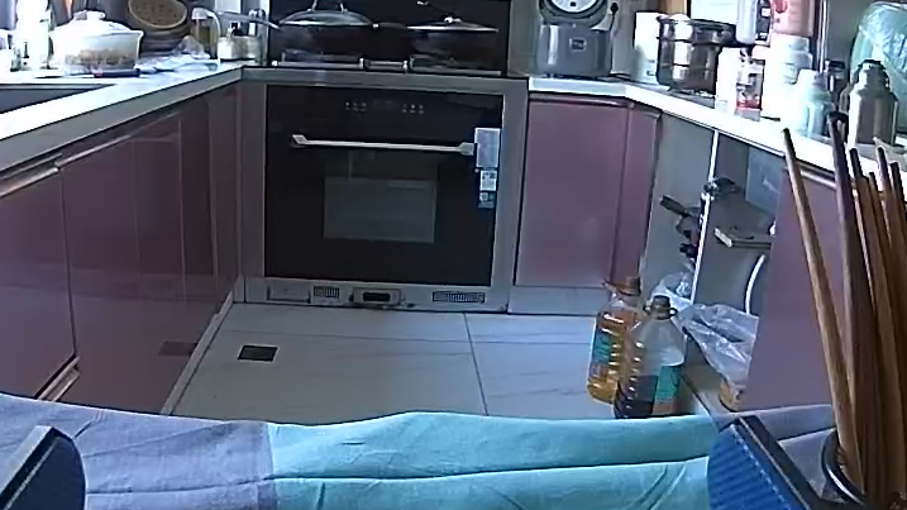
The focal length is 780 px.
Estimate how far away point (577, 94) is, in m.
2.337
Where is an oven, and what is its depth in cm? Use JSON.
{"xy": [388, 176], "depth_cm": 244.5}
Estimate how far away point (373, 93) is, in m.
2.379
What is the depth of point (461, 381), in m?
2.067
